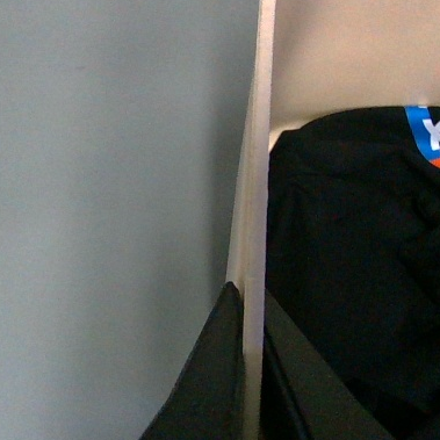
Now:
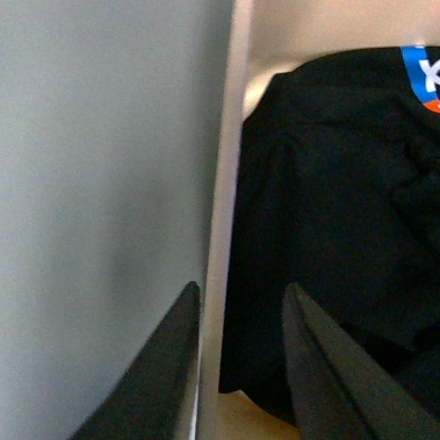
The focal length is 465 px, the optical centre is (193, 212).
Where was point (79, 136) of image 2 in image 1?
[106, 280]
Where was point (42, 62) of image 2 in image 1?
[74, 218]
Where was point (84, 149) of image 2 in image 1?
[110, 291]
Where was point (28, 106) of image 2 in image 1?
[63, 256]
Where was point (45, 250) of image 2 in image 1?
[77, 383]
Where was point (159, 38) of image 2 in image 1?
[171, 195]
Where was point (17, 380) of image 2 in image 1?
out of view
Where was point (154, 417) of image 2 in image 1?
on the gripper
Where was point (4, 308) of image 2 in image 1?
[40, 438]
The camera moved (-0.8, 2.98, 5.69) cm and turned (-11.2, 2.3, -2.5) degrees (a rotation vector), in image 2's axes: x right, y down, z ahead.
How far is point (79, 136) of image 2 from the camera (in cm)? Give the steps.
Same point in image 1: (106, 280)
Lens distortion: small
Corrected for the turn = (106, 280) rotated by (11.2, -2.3, 2.5) degrees = (86, 185)
Shift in y = 185 - 136 = 49 px
Pixels from centre = 185 - 212 = -27 px
Depth = (focal length * move down - pixels from centre * move ahead) / shift = (465 * 2.98 - (-27) * 5.69) / 49 = (1385.7 - (-153.63)) / 49 = 1539.33 / 49 = 31.4 cm
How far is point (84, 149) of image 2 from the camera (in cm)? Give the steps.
Same point in image 1: (110, 291)
Lens distortion: small
Corrected for the turn = (110, 291) rotated by (11.2, -2.3, 2.5) degrees = (90, 196)
Shift in y = 196 - 149 = 47 px
Pixels from centre = 196 - 212 = -16 px
Depth = (focal length * move down - pixels from centre * move ahead) / shift = (465 * 2.98 - (-16) * 5.69) / 47 = (1385.7 - (-91.04)) / 47 = 1476.74 / 47 = 31.4 cm
